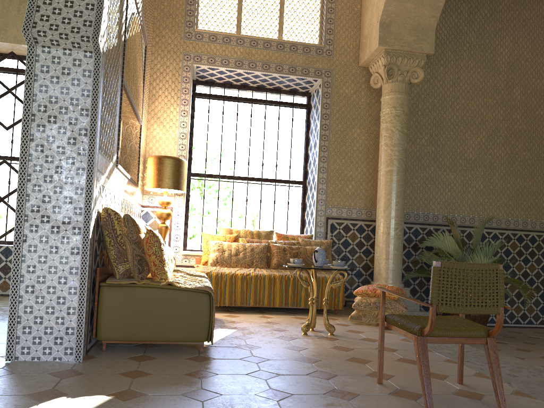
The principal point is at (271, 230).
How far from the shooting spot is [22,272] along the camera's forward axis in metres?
4.58

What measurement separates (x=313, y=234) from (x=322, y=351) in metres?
4.79

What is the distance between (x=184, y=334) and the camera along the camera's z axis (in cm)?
520

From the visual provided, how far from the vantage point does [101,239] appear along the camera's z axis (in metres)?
5.46

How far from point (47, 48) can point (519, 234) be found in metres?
10.5

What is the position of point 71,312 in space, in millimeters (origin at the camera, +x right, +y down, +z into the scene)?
(-1977, 809, 4650)

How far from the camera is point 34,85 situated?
4.64 meters

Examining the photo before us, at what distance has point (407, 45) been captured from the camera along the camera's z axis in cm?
952

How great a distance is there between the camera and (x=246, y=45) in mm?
10080

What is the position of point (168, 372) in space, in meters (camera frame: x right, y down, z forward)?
(-0.99, 1.35, 4.49)

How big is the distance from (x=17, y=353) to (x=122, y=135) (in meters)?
4.54

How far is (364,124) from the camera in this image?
10.5 meters

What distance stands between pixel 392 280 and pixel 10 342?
23.2 feet

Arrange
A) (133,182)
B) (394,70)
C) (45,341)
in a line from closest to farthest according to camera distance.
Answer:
(45,341)
(133,182)
(394,70)

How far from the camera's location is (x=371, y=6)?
994cm

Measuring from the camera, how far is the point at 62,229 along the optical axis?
4651 mm

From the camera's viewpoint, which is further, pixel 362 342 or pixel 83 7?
pixel 362 342

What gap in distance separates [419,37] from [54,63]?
7459 millimetres

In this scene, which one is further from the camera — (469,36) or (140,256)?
(469,36)

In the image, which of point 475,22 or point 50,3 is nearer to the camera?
point 50,3

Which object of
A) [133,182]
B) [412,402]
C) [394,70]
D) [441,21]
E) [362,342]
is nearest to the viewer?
[412,402]

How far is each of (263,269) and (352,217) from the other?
256 cm

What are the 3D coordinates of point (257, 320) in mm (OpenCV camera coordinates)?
(-235, 1501, 7863)
